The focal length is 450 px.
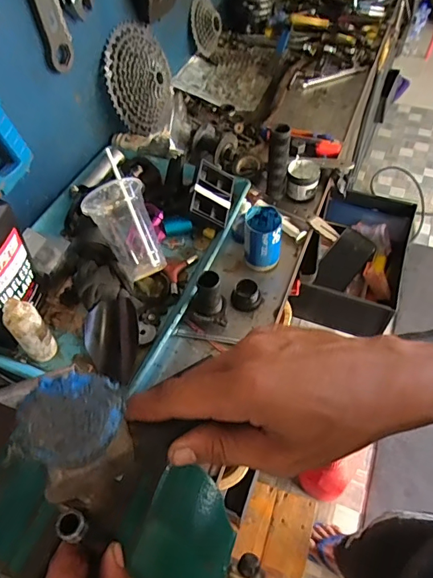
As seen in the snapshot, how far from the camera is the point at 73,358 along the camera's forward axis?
23.63 inches

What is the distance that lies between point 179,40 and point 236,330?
29.48 inches

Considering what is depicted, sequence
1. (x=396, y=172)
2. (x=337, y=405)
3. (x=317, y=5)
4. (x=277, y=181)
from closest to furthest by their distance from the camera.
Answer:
(x=337, y=405)
(x=277, y=181)
(x=317, y=5)
(x=396, y=172)

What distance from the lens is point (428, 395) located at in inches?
9.84

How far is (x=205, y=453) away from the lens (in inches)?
9.82

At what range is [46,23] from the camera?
0.619 meters

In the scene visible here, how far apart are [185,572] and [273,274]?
452 millimetres

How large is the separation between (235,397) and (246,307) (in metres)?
0.406

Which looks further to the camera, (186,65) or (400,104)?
(400,104)

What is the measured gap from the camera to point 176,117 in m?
0.814

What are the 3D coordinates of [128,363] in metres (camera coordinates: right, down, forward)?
(-0.116, 0.099, 0.587)

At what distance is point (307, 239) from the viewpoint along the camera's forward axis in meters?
0.711

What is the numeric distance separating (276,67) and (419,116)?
1.699 metres

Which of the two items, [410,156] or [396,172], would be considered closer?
[396,172]

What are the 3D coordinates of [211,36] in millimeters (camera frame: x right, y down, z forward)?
(-12, -592, 1060)

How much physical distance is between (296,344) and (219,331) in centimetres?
36.7

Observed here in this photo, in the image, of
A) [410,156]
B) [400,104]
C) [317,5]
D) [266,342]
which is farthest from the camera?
[400,104]

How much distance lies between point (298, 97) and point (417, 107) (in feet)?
5.890

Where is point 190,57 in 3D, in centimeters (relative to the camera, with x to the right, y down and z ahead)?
(-6.1, -54.3, 106.0)

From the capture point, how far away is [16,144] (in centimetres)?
60.3

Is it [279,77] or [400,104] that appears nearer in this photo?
[279,77]

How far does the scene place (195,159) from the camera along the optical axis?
0.843 meters

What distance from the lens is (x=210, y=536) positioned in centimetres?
32.7
